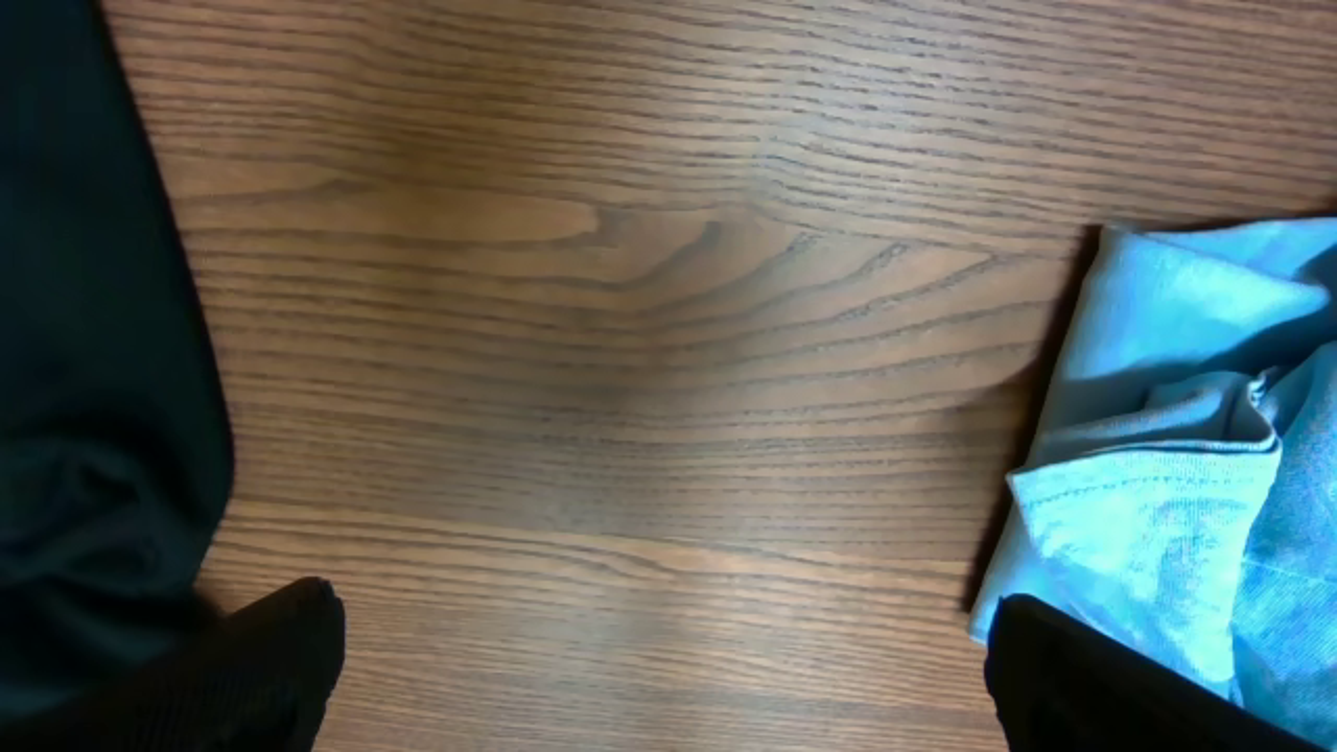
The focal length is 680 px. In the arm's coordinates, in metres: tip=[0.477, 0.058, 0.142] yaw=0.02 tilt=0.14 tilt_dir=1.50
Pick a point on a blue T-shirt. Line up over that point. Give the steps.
Blue T-shirt: pixel (1198, 471)
Spot straight below the gripper: (663, 344)
Error right in the image ≈ 0.155 m
Error up in the image ≈ -0.021 m
Image right, in the arm's axes = (cos(yaw), sin(yaw)) = (cos(0.02), sin(0.02)) = (1.000, 0.020)
Image up, in the arm's axes = (-sin(yaw), cos(yaw)) = (-0.020, 1.000)
Move = error right × image right + error up × image up = 0.155 × (1.000, 0.020) + (-0.021) × (-0.020, 1.000) = (0.155, -0.018) m
New position = tip + move = (0.477, 0.058) + (0.155, -0.018) = (0.632, 0.040) m
Distance to move = √(0.155² + (-0.018)²) = 0.156 m
Already lined up (within 0.02 m)? 0.156 ≥ 0.02, so no
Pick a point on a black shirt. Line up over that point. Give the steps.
Black shirt: pixel (86, 397)
Spot straight below the gripper: (663, 344)
Error right in the image ≈ -0.193 m
Error up in the image ≈ -0.017 m
Image right, in the arm's axes = (cos(yaw), sin(yaw)) = (cos(0.02), sin(0.02)) = (1.000, 0.020)
Image up, in the arm's axes = (-sin(yaw), cos(yaw)) = (-0.020, 1.000)
Move = error right × image right + error up × image up = -0.193 × (1.000, 0.020) + (-0.017) × (-0.020, 1.000) = (-0.193, -0.021) m
New position = tip + move = (0.477, 0.058) + (-0.193, -0.021) = (0.284, 0.037) m
Distance to move = √((-0.193)² + (-0.021)²) = 0.194 m
Already lined up (within 0.02 m)? 0.194 ≥ 0.02, so no
